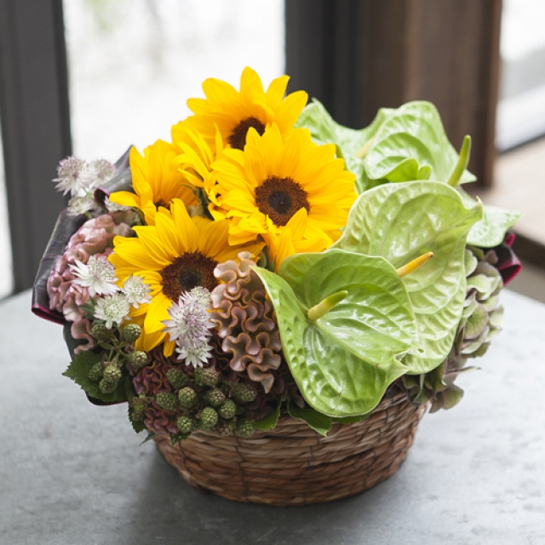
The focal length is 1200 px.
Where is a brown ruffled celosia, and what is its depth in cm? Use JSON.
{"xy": [83, 251], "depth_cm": 85.5}
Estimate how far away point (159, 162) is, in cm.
86.4
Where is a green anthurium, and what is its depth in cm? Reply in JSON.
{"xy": [410, 239], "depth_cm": 86.6}
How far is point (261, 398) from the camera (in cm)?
81.4
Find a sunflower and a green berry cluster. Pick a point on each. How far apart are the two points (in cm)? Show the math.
Sunflower: pixel (172, 265), depth ≈ 84.3 cm
Green berry cluster: pixel (203, 403), depth ≈ 80.9 cm
Offset across the image ≈ 9.7 cm
Depth offset = 84.3 - 80.9 = 3.4 cm
Total distance = √(offset across the image² + depth offset²) = √(9.7² + 3.4²) = 10.3 cm
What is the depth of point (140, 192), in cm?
84.9
